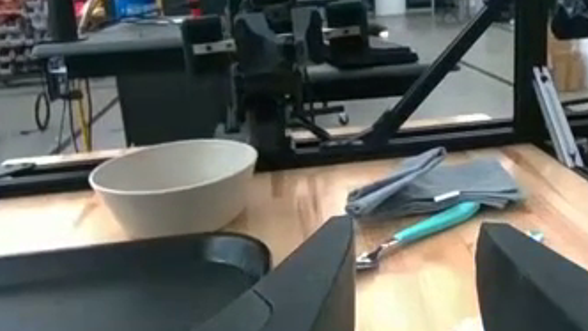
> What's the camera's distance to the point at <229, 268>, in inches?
20.4 in
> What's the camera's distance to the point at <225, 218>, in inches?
23.1 in
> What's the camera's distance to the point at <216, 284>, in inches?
19.5 in
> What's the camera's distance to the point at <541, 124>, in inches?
29.9 in
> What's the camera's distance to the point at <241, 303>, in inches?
2.9 in
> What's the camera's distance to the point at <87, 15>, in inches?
49.2 in
